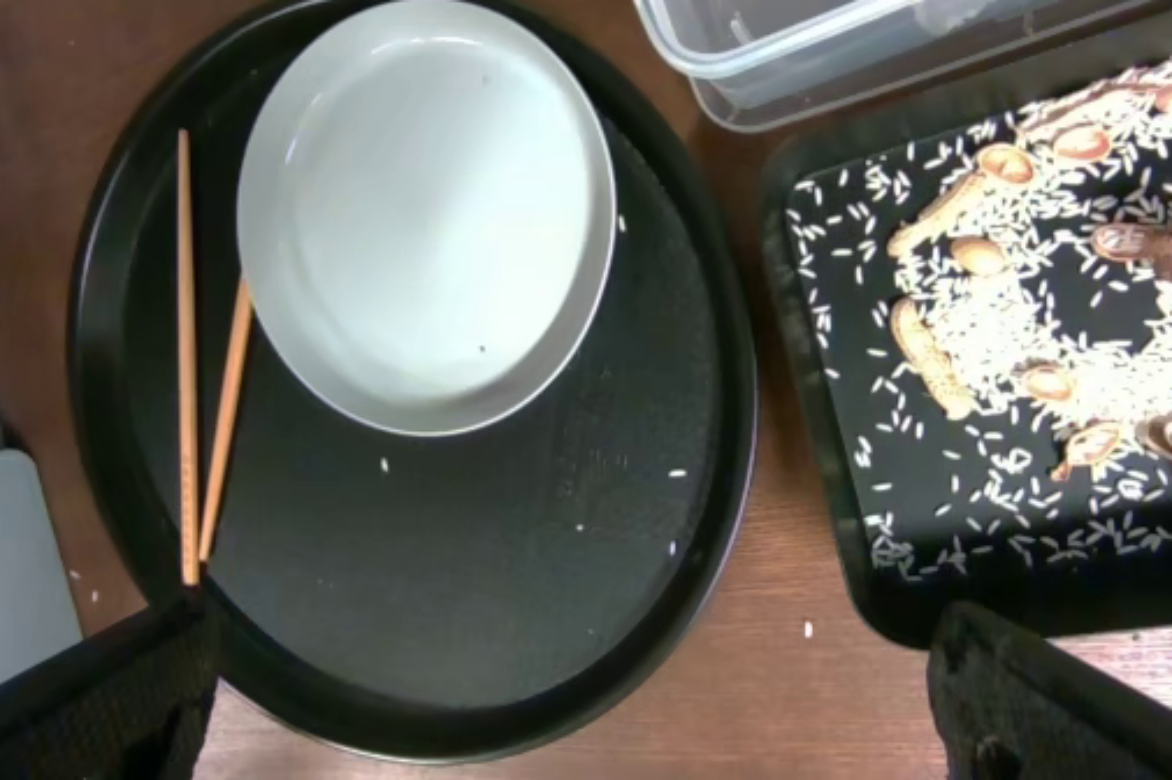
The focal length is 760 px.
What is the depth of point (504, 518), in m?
0.349
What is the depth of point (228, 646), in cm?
40.3
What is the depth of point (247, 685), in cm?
39.3
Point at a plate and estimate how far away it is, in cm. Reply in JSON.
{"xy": [428, 210], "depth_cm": 34.5}
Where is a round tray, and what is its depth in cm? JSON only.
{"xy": [460, 583], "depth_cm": 36.1}
